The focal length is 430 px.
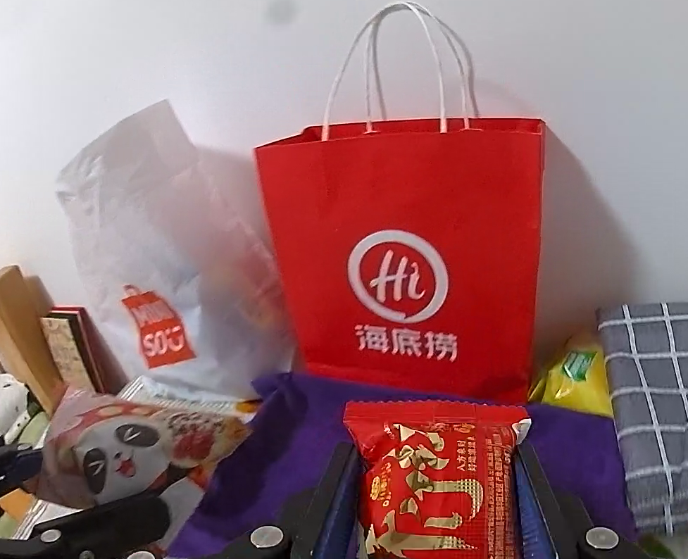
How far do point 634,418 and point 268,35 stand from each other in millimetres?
501

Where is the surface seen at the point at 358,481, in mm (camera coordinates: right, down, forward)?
(2, 51, 102)

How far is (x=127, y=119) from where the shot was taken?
34.2cm

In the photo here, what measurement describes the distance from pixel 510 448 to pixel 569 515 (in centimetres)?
3.2

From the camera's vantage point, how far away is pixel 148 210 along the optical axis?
364 millimetres

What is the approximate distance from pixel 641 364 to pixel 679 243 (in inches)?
5.28

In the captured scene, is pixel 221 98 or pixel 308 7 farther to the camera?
pixel 221 98

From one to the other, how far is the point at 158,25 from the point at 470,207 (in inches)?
17.07

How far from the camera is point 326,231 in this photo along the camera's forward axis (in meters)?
0.36

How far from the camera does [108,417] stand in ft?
0.46

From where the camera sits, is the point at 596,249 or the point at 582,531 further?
the point at 596,249

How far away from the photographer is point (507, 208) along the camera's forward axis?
11.52 inches

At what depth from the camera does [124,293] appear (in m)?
0.43

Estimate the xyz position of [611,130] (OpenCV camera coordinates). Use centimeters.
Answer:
(23.1, -14.6, 32.4)

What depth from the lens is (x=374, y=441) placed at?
0.11 metres

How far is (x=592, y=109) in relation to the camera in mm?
322

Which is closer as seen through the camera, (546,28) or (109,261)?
(546,28)

